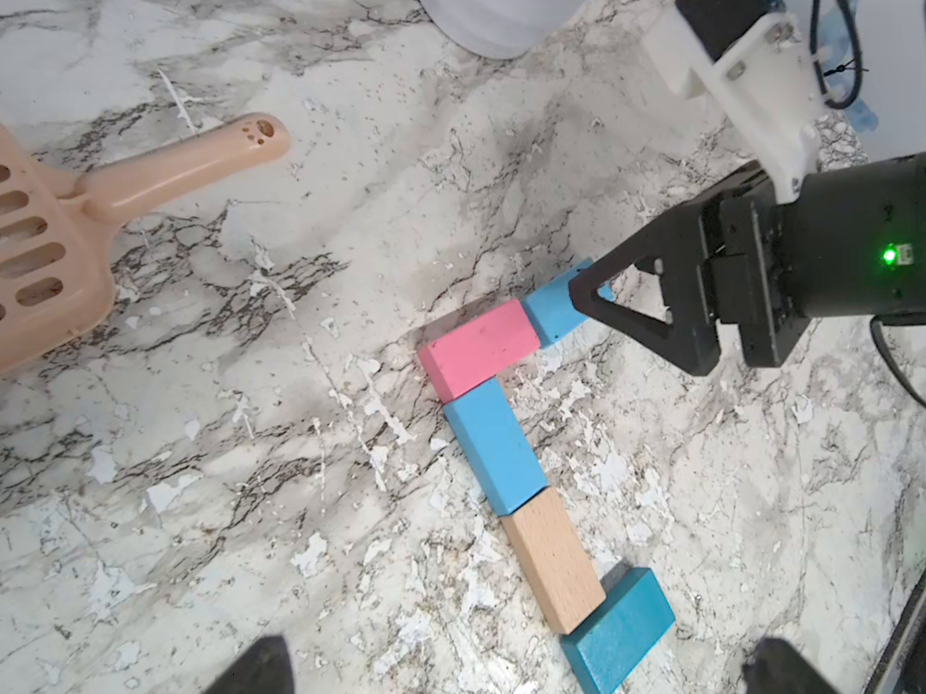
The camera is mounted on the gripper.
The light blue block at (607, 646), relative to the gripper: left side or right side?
Right.

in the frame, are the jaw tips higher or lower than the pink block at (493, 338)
Lower.

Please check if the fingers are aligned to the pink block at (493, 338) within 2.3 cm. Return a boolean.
False

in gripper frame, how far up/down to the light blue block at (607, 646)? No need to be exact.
Down 17 cm.

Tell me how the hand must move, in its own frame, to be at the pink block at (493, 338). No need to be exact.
Left 1 cm; down 5 cm; forward 20 cm.

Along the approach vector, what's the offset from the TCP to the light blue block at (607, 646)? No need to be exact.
13 cm.

